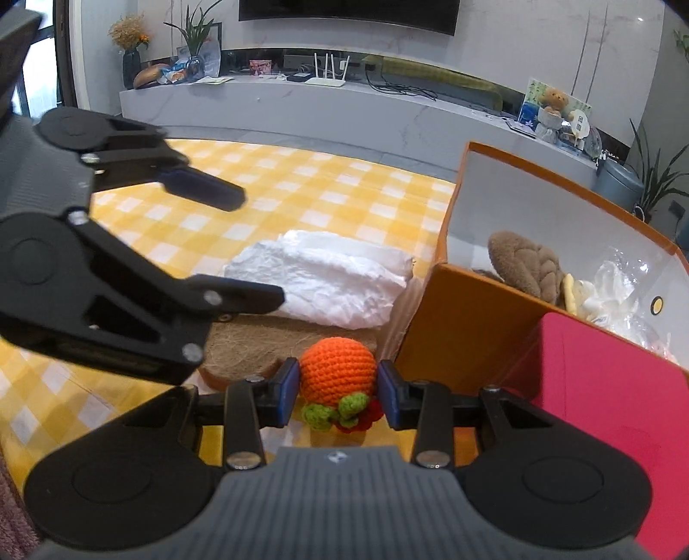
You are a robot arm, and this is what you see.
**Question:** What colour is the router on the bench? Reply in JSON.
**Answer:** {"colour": "white"}

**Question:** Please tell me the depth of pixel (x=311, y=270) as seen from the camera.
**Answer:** 19.6 cm

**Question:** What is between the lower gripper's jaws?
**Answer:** An orange crocheted ball

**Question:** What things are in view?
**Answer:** Two black grippers, a crocheted toy, a checked tablecloth, an open box, a pink object, a white cloth, a router, plants and a TV.

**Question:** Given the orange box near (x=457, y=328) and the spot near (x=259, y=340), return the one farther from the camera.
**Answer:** The spot near (x=259, y=340)

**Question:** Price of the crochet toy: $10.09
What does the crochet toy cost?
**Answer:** $10.09

